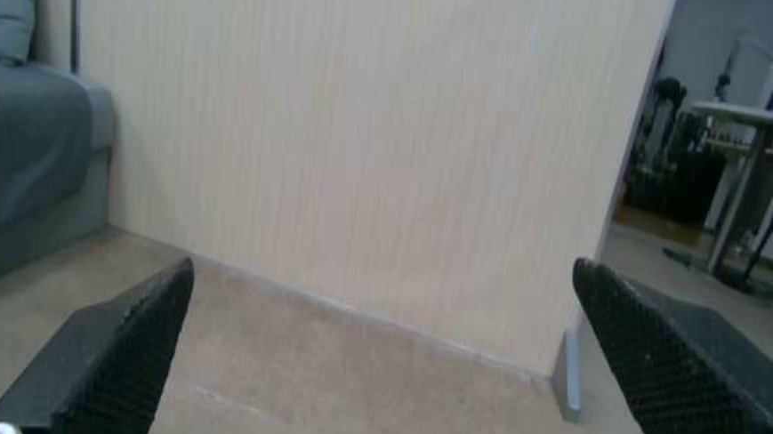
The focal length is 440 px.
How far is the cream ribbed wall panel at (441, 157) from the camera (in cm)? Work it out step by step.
Physical span ≈ 125.9 cm
Edges: (118, 157), (623, 157)
Span in pixels = 623 - 118 = 505 px
Depth = focal length × physical span / span in pixels = 440 × 125.9 / 505 = 109.7 cm
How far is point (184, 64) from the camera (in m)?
1.09
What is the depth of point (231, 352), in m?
0.89
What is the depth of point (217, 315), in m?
0.99
